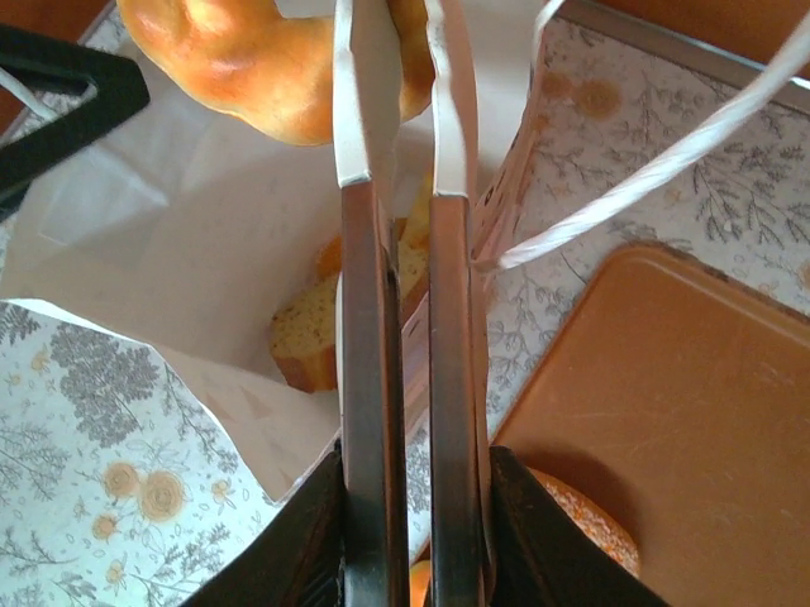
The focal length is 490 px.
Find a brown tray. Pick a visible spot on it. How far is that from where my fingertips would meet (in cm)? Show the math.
Where the fingertips would meet: pixel (417, 473), depth ≈ 9.6 cm
Brown tray: pixel (665, 404), depth ≈ 35.4 cm
Forward = object depth - fingertip depth = 35.4 - 9.6 = 25.8 cm
Right of the fingertips ≈ 18.5 cm
Down from the fingertips ≈ 3.7 cm
Straight-line distance = √(forward² + right² + down²) = √(25.8² + 18.5² + 3.7²) = 32.0 cm
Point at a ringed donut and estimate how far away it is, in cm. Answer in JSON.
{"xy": [255, 63], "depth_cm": 12.8}
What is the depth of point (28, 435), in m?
0.433
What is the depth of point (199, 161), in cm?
20.0
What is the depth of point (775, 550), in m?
0.323
